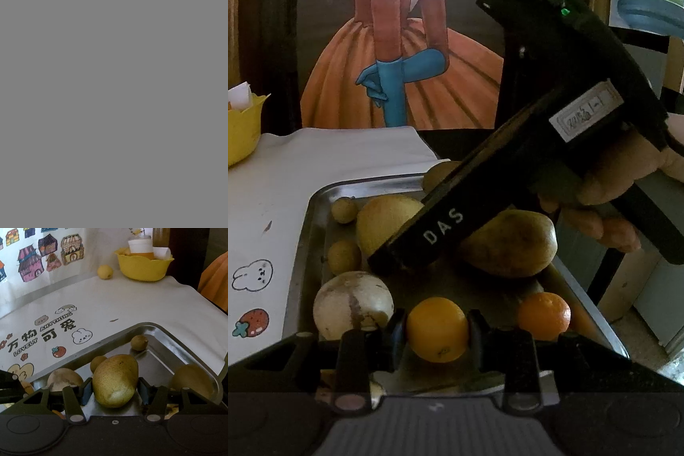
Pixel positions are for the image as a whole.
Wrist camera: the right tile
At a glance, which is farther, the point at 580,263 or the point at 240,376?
the point at 580,263

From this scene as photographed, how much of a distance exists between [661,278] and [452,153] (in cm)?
87.4

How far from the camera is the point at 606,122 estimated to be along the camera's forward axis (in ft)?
0.325

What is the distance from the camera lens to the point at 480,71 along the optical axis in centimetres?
80.6

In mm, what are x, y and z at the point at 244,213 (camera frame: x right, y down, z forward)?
(-243, -20, 276)

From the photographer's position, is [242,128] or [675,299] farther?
[675,299]

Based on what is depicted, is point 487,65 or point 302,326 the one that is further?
point 487,65

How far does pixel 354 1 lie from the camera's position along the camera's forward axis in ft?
1.853

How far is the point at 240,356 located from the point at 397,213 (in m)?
0.150

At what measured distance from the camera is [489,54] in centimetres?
78.3

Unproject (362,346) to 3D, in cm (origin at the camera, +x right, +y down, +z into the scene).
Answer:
(-3.0, 3.8, 8.6)

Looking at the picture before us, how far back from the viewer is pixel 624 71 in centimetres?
7.1

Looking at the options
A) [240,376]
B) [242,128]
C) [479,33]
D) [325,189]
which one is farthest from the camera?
[479,33]

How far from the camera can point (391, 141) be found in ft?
1.617

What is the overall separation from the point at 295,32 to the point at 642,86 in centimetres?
81.4

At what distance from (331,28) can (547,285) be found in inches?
30.72

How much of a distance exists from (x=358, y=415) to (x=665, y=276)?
113.6cm

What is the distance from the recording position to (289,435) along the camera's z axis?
0.040 meters

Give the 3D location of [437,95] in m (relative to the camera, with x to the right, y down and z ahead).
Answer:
(-0.050, -0.391, 0.806)

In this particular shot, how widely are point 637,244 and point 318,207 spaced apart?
0.926 ft

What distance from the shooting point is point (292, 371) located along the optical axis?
2.52 inches

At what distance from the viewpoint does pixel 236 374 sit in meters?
0.055

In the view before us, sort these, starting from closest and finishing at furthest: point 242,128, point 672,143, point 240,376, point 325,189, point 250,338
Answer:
1. point 240,376
2. point 672,143
3. point 250,338
4. point 325,189
5. point 242,128
